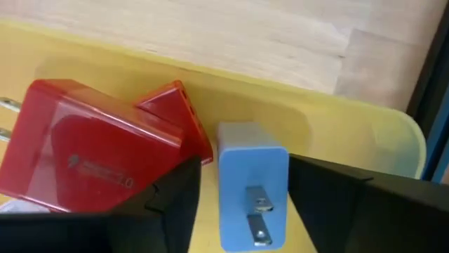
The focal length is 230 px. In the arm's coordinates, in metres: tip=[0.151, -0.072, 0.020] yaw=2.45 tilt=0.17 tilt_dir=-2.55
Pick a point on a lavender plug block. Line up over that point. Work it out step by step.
Lavender plug block: at (253, 175)
Where the gripper would land: (244, 164)
Error right in the image ≈ 0.000 m
Error up in the image ≈ 0.005 m (measured parallel to the ground, though from here the point appears below the landing spot)
Image right, in the arm's axes = (cos(yaw), sin(yaw)) = (cos(2.45), sin(2.45)) = (-0.770, 0.638)
Image up, in the arm's axes = (-sin(yaw), cos(yaw)) = (-0.638, -0.770)
Move = error right × image right + error up × image up = 0.000 × (-0.770, 0.638) + 0.005 × (-0.638, -0.770) = (-0.003, -0.004) m
Target = tip + move = (0.151, -0.072) + (-0.003, -0.004) = (0.148, -0.076) m
Length of the move = √((-0.003)² + (-0.004)²) = 0.005 m
Already lined up (within 0.02 m)? 0.005 < 0.02, so yes
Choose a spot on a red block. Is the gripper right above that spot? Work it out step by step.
Red block: at (92, 154)
Where the gripper would land: (244, 164)
Error right in the image ≈ -0.061 m
Error up in the image ≈ 0.013 m
Image right, in the arm's axes = (cos(yaw), sin(yaw)) = (cos(2.45), sin(2.45)) = (-0.770, 0.638)
Image up, in the arm's axes = (-sin(yaw), cos(yaw)) = (-0.638, -0.770)
Move = error right × image right + error up × image up = -0.061 × (-0.770, 0.638) + 0.013 × (-0.638, -0.770) = (0.039, -0.049) m
Target = tip + move = (0.151, -0.072) + (0.039, -0.049) = (0.190, -0.121) m
Length of the move = √(0.039² + (-0.049)²) = 0.063 m
Lined up (within 0.02 m)? 0.063 ≥ 0.02, so no
